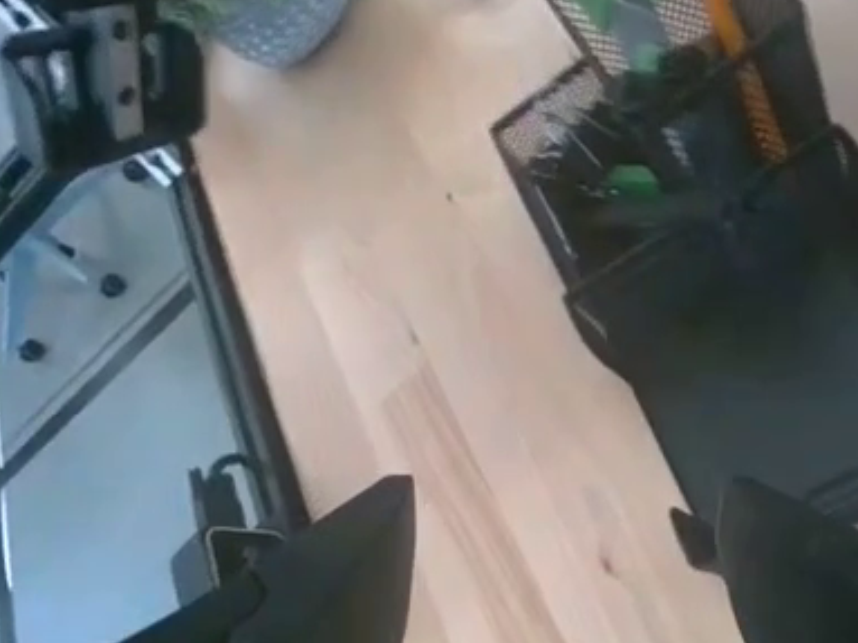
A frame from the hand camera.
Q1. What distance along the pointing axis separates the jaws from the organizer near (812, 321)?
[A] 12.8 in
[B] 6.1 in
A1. [B]

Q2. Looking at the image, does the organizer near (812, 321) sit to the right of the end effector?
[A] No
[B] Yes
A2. [B]

